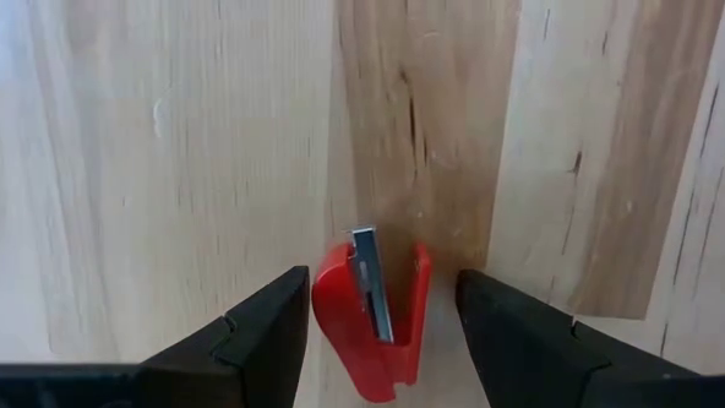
Prompt: Shift needed to aim at the small red staple remover at (374, 336), excluding any forward motion? In millimetres, please.
Response: left 4 millimeters; down 3 millimeters

